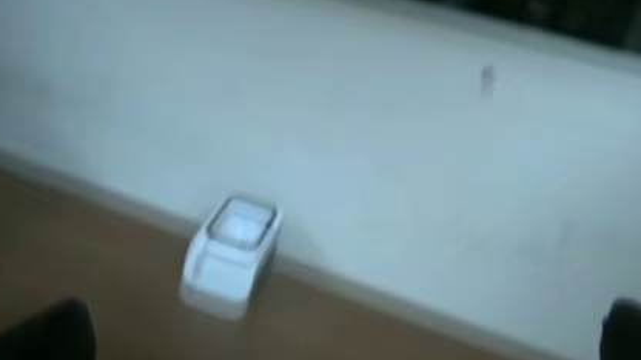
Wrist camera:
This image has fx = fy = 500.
**Compute the norm of the vector from pixel (353,340) to pixel (255,111). Measure in cm.**
32.8

**Depth to pixel (16,153), please. Measure in cm.**
85.8

**Pixel (398,79) — depth in cm?**
61.6

